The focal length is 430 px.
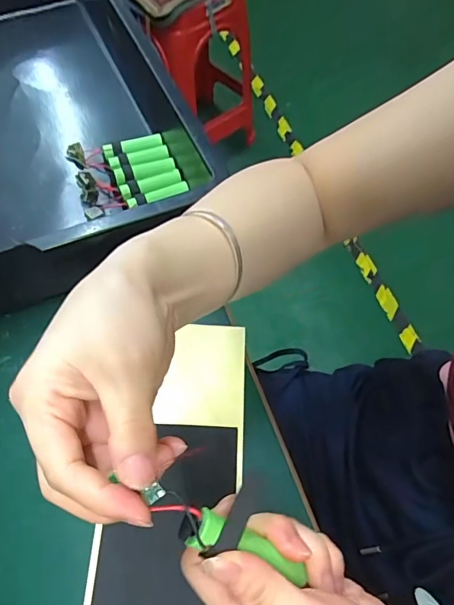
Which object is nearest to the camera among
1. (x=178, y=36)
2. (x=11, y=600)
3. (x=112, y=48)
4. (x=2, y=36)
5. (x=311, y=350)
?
(x=11, y=600)

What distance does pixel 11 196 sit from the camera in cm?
48.1

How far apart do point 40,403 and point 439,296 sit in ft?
4.418

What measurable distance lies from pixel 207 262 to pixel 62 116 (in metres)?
0.423

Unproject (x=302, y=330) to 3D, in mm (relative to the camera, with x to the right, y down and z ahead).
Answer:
(204, 99, 1222)

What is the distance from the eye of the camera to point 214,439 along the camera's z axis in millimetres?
336

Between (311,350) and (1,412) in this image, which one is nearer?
(1,412)

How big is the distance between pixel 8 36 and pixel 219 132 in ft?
3.078

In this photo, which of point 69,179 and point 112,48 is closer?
point 69,179

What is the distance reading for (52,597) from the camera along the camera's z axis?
260mm

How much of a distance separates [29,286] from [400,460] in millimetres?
368

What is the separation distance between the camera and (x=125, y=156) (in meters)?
0.509

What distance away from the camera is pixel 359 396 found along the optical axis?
1.631ft

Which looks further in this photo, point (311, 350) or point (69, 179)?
point (311, 350)

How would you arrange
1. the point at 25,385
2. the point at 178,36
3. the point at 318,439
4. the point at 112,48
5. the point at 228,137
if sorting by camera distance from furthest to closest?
1. the point at 228,137
2. the point at 178,36
3. the point at 112,48
4. the point at 318,439
5. the point at 25,385

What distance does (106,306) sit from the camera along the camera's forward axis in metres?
0.180

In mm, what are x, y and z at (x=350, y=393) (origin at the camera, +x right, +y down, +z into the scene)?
(142, 114, 503)

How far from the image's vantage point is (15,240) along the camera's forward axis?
456 millimetres

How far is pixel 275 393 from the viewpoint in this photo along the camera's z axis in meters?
0.515

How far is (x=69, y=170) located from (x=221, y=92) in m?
1.298

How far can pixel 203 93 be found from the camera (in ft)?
5.264

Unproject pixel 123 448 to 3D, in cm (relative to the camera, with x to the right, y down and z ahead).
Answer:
(-4.1, 5.8, 15.7)

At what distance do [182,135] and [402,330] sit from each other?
3.263 feet
